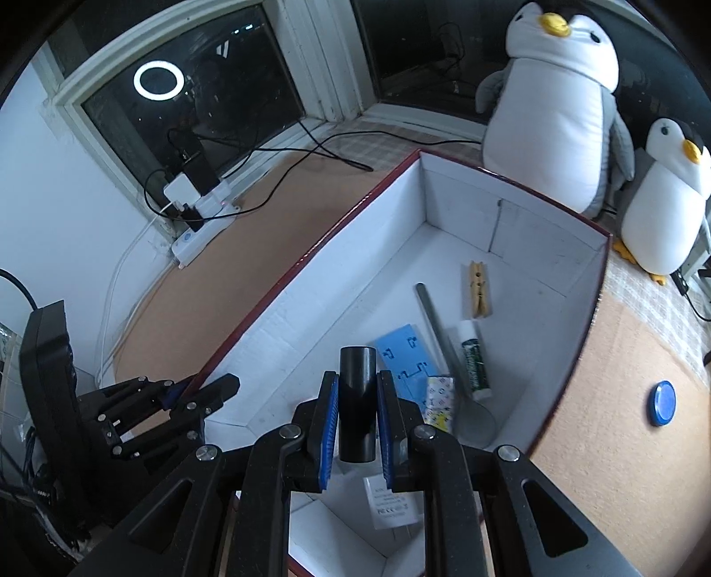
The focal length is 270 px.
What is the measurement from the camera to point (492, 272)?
0.26 metres

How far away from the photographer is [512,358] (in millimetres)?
216

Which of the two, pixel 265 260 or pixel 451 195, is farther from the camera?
pixel 265 260

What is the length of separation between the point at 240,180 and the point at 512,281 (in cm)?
46.7

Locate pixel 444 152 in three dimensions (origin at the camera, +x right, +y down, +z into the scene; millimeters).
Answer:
(141, -250, 374)

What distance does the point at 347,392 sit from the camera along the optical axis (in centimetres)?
11.3

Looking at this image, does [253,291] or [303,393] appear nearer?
[303,393]

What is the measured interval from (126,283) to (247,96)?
40.1cm

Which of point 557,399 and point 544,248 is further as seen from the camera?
point 544,248

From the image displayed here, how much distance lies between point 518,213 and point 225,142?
1.632ft

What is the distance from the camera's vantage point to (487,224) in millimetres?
242

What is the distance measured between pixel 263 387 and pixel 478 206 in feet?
0.86

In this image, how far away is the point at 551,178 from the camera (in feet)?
0.72

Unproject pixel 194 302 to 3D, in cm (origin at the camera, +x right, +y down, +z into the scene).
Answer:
(-22.7, -0.7, 33.5)

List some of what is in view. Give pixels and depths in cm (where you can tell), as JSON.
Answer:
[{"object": "penguins", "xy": [560, 116]}, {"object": "black tube", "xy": [357, 400], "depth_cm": 11.1}, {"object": "box", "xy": [511, 209], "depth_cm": 20.5}, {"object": "blue cap", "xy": [663, 403]}]

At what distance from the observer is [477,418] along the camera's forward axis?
0.651ft

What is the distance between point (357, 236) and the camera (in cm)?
22.1

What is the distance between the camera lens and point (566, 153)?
0.19 m
